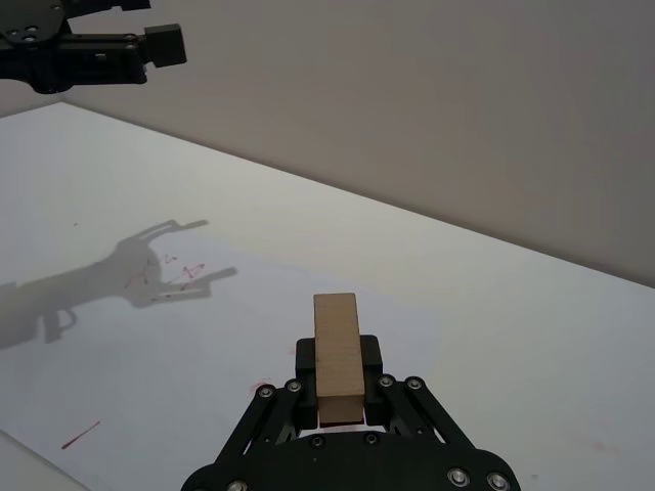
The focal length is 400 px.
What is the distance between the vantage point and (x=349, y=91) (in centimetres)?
40.6

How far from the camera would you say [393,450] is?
0.347 ft

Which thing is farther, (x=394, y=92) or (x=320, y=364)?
(x=394, y=92)

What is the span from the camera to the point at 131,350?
0.933 ft

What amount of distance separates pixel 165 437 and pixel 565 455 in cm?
23.6

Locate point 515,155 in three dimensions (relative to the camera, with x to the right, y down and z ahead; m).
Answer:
(0.170, -0.081, 0.359)

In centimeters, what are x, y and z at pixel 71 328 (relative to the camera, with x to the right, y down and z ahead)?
(-19.0, 6.2, 29.8)

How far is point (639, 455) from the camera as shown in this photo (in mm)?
236

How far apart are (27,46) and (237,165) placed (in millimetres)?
322

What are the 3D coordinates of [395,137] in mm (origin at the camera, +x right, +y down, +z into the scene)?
(71, -110, 407)

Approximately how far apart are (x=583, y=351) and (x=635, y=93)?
0.637 feet

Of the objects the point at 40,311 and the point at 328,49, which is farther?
the point at 328,49

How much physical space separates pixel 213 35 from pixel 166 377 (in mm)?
373

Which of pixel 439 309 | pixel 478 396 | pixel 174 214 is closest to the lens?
pixel 478 396

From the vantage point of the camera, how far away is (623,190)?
1.085 feet

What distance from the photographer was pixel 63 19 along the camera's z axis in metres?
0.198

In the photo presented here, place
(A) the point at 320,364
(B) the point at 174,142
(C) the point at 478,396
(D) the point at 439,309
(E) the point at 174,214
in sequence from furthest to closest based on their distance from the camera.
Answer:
(B) the point at 174,142 → (E) the point at 174,214 → (D) the point at 439,309 → (C) the point at 478,396 → (A) the point at 320,364

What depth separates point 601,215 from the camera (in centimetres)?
34.9

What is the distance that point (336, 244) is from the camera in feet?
1.267

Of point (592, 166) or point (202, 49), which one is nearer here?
point (592, 166)

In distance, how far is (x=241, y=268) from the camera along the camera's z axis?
0.357m

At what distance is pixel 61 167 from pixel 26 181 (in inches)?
1.71

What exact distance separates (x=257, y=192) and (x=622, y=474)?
0.385 m
